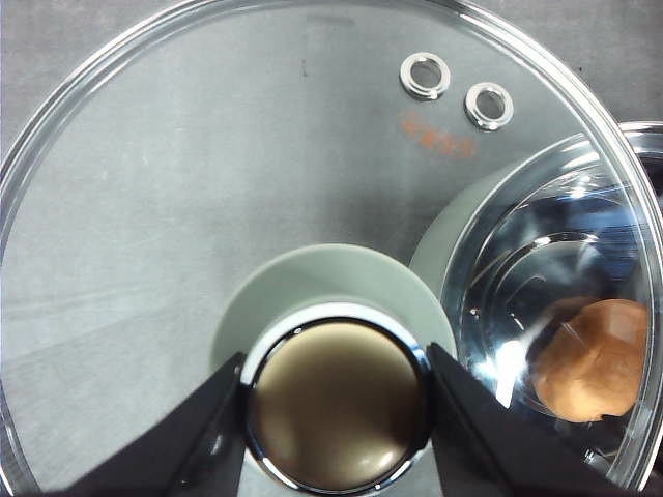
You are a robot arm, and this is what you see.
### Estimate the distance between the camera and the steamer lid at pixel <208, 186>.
406 millimeters.

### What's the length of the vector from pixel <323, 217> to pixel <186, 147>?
134 millimeters.

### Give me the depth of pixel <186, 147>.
410 millimeters.

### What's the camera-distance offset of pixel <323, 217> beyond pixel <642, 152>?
137 millimeters.

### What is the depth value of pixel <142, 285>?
401 millimeters.

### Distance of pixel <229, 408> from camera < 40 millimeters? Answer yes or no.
No.

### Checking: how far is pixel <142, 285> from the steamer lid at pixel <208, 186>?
101 millimeters.

